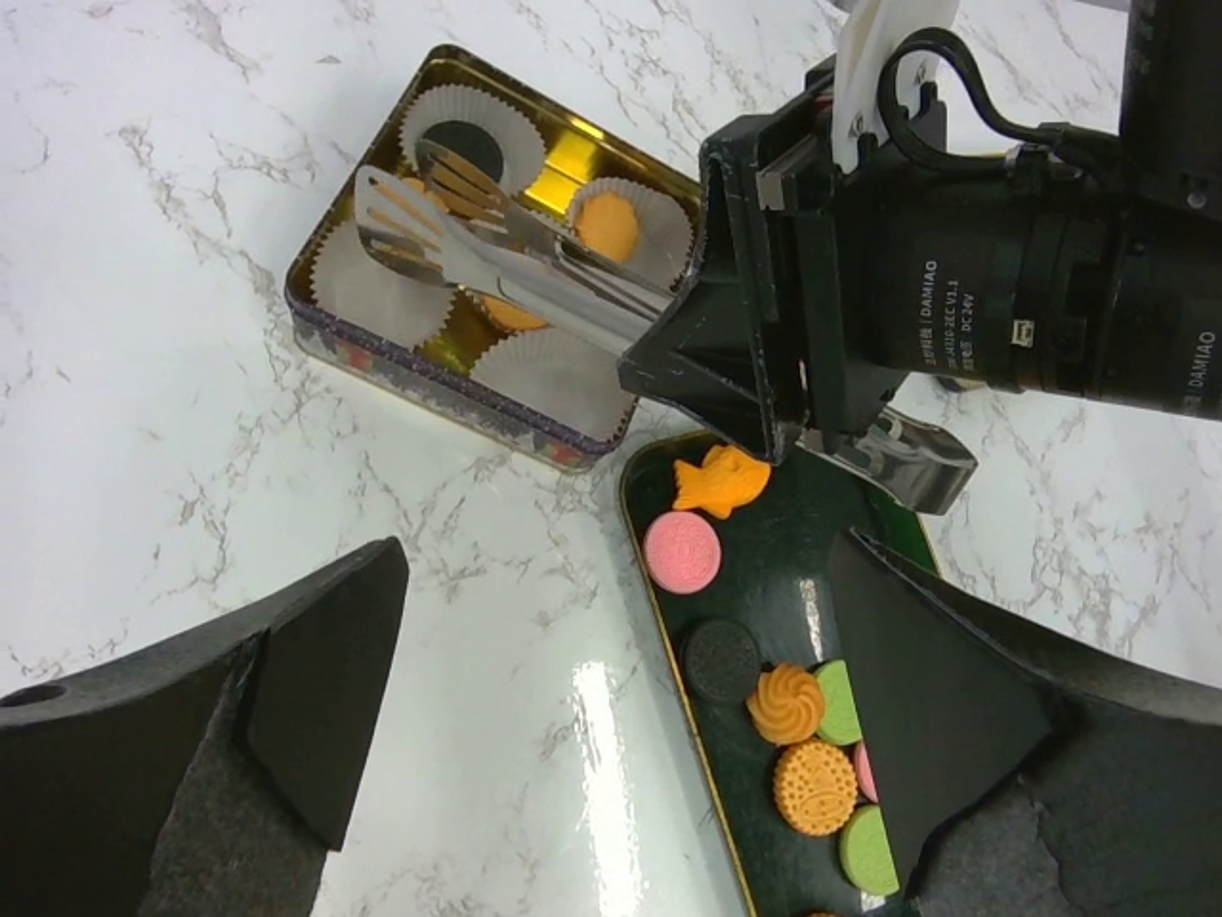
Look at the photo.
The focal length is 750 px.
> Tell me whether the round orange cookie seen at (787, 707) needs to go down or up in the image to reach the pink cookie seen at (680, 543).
up
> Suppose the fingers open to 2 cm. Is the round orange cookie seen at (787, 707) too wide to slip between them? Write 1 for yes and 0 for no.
1
